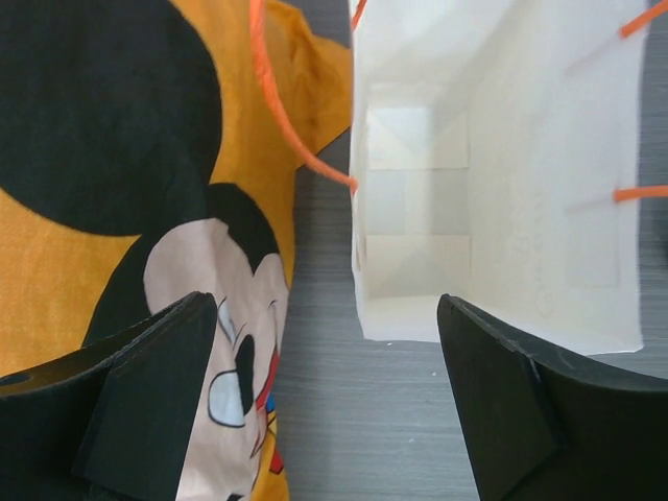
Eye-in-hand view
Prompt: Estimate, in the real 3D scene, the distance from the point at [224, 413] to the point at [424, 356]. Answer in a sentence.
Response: It's about 22.8cm.

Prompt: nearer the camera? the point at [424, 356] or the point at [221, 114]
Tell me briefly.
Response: Closer: the point at [221, 114]

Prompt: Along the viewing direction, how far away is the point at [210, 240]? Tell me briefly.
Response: Depth: 26.1cm.

